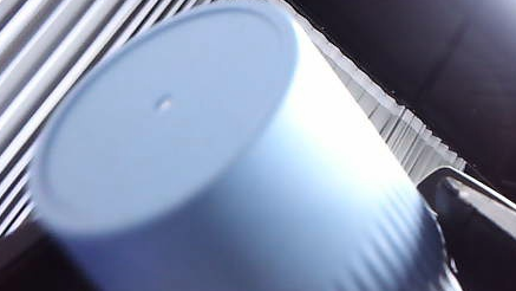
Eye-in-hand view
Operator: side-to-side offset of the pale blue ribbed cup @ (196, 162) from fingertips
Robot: left by 1.3 centimetres
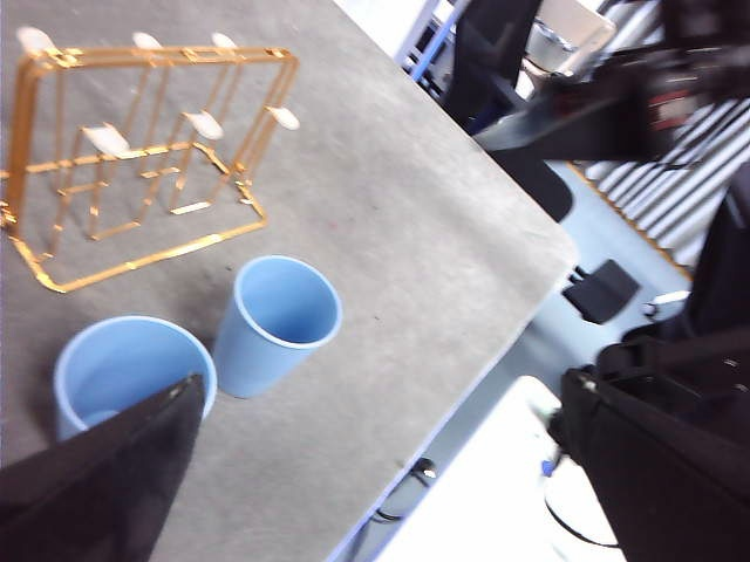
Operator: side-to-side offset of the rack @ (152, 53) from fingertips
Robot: left by 17.1 centimetres
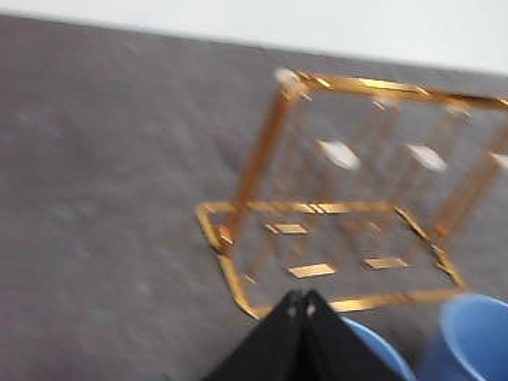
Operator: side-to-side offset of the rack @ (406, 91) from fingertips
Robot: right by 8.0 centimetres
